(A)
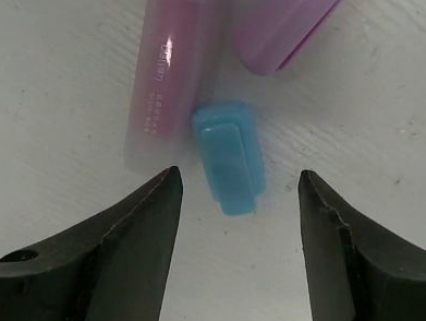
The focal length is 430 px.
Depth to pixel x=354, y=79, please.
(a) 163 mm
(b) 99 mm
(a) 163 mm
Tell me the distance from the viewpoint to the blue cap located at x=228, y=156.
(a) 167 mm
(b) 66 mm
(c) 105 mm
(a) 167 mm
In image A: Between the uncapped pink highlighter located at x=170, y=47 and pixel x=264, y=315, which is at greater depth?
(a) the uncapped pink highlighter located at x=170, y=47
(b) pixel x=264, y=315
(b) pixel x=264, y=315
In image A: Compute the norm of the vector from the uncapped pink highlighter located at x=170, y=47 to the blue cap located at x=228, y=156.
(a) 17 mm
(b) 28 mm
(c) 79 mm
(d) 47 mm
(d) 47 mm
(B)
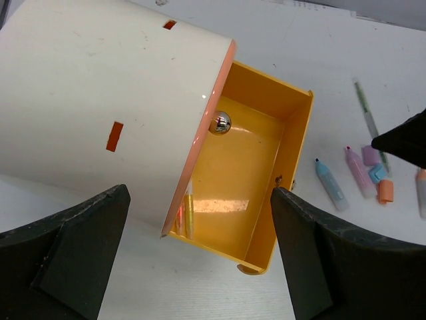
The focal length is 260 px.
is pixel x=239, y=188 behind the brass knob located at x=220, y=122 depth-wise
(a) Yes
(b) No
(a) Yes
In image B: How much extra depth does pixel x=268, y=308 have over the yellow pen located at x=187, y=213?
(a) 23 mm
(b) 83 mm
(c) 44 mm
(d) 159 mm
(b) 83 mm
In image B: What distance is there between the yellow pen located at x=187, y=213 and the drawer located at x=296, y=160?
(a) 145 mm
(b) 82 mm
(a) 145 mm
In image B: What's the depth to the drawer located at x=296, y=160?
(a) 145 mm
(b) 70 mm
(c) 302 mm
(c) 302 mm
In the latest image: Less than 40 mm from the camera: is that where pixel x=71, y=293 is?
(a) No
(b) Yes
(a) No
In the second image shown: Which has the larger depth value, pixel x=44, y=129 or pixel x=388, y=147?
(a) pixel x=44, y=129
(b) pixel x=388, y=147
(b) pixel x=388, y=147
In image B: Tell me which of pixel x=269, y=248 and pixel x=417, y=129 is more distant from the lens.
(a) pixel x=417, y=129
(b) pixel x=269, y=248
(a) pixel x=417, y=129
